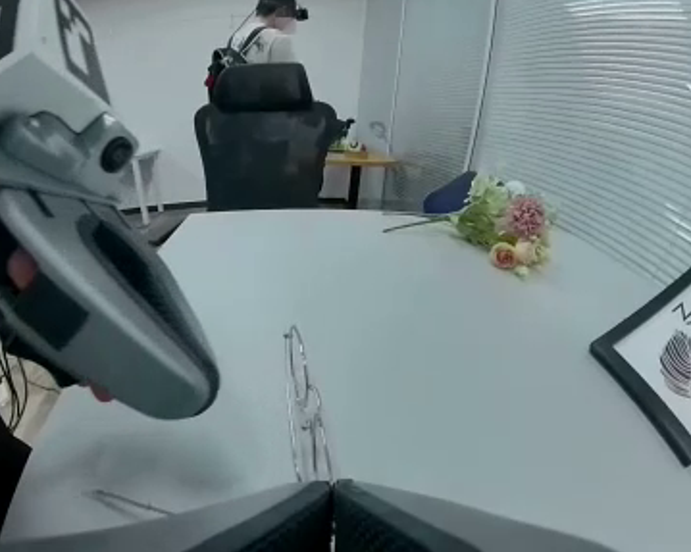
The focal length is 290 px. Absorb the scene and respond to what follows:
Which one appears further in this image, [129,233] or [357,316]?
[357,316]

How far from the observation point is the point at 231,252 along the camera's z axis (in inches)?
15.12

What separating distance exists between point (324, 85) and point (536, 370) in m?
3.667

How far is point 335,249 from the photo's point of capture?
0.417m

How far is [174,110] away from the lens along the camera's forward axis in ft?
9.761

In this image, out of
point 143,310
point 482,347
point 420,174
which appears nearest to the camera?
point 143,310

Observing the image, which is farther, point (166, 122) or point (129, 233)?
point (166, 122)

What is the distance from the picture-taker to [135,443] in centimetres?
13.2

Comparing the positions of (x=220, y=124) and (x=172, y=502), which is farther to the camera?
(x=220, y=124)

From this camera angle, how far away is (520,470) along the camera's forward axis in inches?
5.48

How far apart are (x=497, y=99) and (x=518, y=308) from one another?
4.005ft

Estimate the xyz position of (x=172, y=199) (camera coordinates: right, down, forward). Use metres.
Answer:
(-2.127, -1.039, 3.363)

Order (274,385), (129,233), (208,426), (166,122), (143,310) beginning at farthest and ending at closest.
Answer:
(166,122), (274,385), (208,426), (129,233), (143,310)

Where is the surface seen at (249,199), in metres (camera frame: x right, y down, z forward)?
(-0.366, -0.306, 1.109)

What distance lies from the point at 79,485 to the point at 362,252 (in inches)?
15.24

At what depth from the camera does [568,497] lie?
0.395 feet

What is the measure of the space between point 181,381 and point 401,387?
15.3 centimetres

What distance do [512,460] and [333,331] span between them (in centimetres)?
16.9

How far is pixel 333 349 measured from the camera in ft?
0.748

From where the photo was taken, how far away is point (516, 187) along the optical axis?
514 mm

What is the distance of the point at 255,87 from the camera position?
3.230 feet

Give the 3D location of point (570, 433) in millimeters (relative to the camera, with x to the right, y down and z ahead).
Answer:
(169, 106, 164)

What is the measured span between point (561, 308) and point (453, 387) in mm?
242
